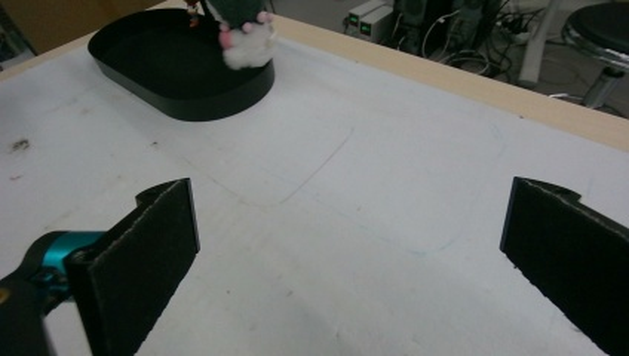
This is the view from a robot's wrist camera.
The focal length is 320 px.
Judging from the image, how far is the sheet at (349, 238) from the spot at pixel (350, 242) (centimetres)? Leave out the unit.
0.4

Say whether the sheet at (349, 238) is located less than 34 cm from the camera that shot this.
Yes.

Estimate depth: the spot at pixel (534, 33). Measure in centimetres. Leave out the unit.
147.2

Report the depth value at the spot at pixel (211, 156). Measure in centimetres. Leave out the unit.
32.1

